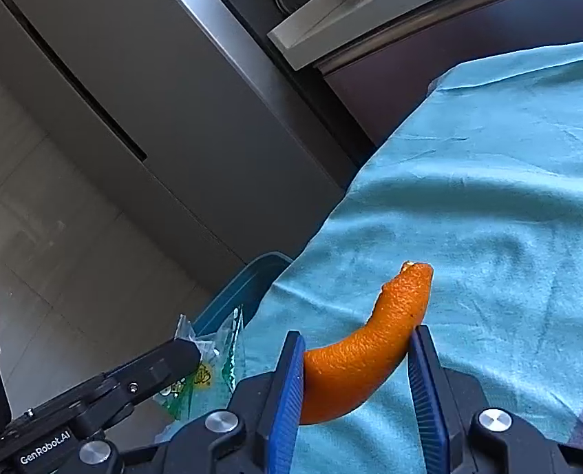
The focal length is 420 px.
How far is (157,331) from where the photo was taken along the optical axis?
1477mm

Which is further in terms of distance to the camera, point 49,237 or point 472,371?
point 49,237

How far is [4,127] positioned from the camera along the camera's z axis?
1.178 m

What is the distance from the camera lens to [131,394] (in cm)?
18.3

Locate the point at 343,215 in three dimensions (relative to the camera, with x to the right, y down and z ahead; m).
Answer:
(0.038, -0.016, 0.312)

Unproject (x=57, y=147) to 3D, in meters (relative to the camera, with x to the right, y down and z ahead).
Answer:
(-0.829, -0.307, 1.297)

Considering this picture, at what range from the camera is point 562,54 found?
0.257 m

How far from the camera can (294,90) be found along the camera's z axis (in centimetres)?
71.1

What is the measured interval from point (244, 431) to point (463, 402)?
47 mm

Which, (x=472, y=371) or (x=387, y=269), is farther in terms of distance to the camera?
(x=387, y=269)

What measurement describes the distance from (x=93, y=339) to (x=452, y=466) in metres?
1.493

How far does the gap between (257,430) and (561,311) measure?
135mm

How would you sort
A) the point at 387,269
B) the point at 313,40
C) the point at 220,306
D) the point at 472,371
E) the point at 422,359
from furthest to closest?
1. the point at 313,40
2. the point at 220,306
3. the point at 387,269
4. the point at 472,371
5. the point at 422,359

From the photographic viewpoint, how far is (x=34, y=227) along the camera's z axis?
4.075 ft

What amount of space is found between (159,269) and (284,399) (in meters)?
1.497

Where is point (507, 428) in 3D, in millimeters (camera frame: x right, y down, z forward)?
(40, 37, 67)

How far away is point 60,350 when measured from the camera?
125.4 centimetres

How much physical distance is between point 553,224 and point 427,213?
8.7 centimetres

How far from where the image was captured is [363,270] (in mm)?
259

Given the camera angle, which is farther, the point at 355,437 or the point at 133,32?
the point at 133,32

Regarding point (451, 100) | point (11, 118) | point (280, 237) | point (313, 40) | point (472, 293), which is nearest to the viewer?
point (472, 293)

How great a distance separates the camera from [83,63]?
33.12 inches

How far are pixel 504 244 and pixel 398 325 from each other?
109 mm
